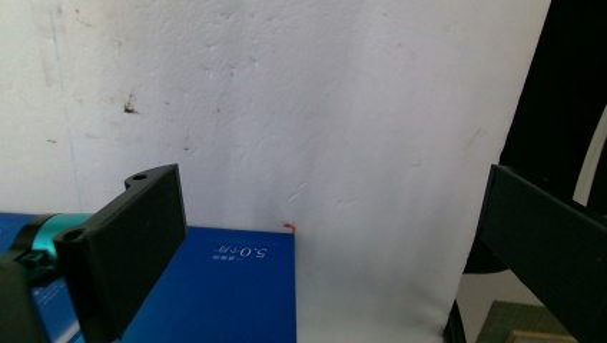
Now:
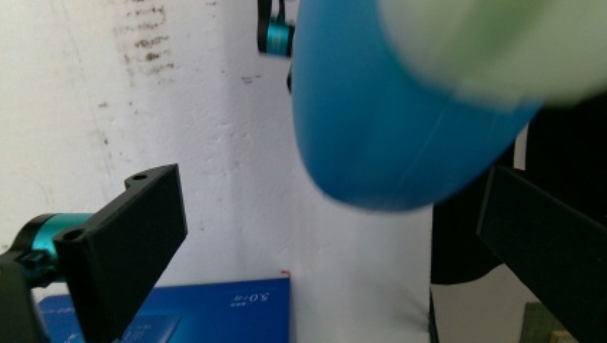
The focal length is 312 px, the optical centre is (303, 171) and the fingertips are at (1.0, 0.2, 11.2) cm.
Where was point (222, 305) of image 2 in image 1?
[203, 255]
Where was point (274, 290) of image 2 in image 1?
[273, 247]
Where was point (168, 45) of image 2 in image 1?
out of view
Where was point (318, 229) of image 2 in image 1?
[344, 175]
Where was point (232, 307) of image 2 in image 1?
[216, 260]
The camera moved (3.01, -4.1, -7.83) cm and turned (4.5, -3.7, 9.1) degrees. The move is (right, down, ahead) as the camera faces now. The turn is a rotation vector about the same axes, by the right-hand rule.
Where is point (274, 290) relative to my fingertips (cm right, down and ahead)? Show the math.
Match in image 1: (273, 247)
Lens distortion: small
Without the rotation = (273, 247) rotated by (-4.5, 3.7, -9.1) degrees = (307, 275)
Parallax in x = 307 - 274 = 33 px
Pixels from centre = 307 - 303 = 4 px
Depth = (focal length * move right - pixels from centre * move ahead) / parallax = (312 * 3.01 - 4 * (-7.83)) / 33 = (939.12 - (-31.32)) / 33 = 970.44 / 33 = 29.4 cm
Right of the camera = (x - centre x) * depth / focal length = (274 - 303) * 29.4 / 312 = -2.7 cm
Down from the camera = (y - centre y) * depth / focal length = (290 - 171) * 29.4 / 312 = 11.2 cm
From the fingertips = (right, down, depth) - fingertips = (-2.7, 11.2, 29.4) - (1.0, 0.2, 11.2) = (-3.7, 11.0, 18.2) cm
Would closing now pinch that exact spot? no
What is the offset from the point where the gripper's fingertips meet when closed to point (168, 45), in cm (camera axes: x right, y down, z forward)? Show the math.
Match in image 1: out of view, so can't triangulate
Depth: about 25.4 cm
Right of the camera: about -11.1 cm
Down from the camera: about -10.4 cm
From the fingertips = (right, down, depth) - fingertips = (-11.1, -10.4, 25.4) - (1.0, 0.2, 11.2) = (-12.1, -10.6, 14.2) cm
Would closing now pinch that exact spot? no
